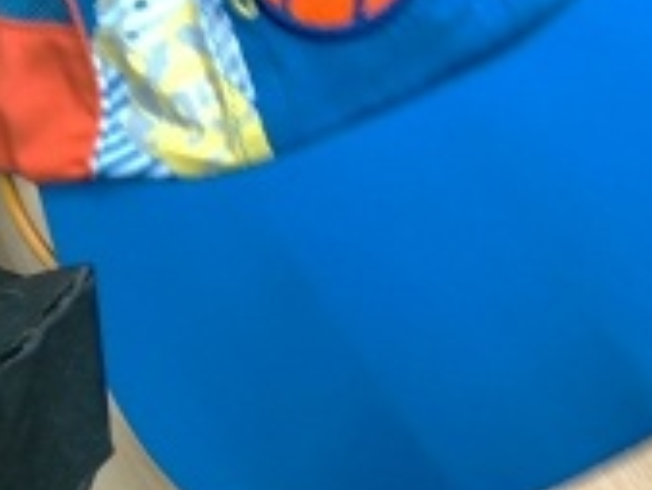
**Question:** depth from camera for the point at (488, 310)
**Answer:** 136 mm

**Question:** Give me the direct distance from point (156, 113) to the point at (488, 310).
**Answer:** 75 mm

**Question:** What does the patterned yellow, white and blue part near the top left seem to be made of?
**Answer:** Fabric

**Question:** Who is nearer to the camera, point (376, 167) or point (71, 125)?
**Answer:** point (376, 167)

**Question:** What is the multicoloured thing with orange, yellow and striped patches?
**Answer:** It looks like a fabric item sewn from patches, though exactly what it is isn't clear.

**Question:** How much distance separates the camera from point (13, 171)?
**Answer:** 193 mm

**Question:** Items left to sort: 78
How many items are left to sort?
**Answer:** There are 78 items left to sort.

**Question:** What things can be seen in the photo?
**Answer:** Blue surface, colourful fabric item, dark object, pale wood-like surface

